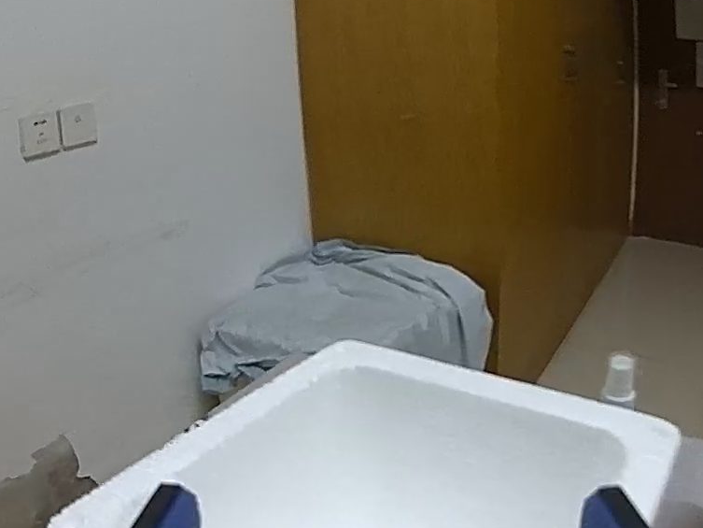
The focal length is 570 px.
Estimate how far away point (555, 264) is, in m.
1.95
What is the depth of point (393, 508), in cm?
29.4
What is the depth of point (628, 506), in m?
0.10
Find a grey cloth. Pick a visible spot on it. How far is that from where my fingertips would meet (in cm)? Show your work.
Where the fingertips would meet: pixel (393, 495), depth ≈ 12.9 cm
Grey cloth: pixel (338, 290), depth ≈ 143.3 cm
Ahead = object depth - fingertip depth = 143.3 - 12.9 = 130.4 cm
Right of the fingertips ≈ -12.7 cm
Down from the fingertips ≈ -15.6 cm
Straight-line distance = sqrt(ahead^2 + right^2 + down^2) = sqrt(130.4^2 + (-12.7)^2 + (-15.6)^2) = 131.9 cm
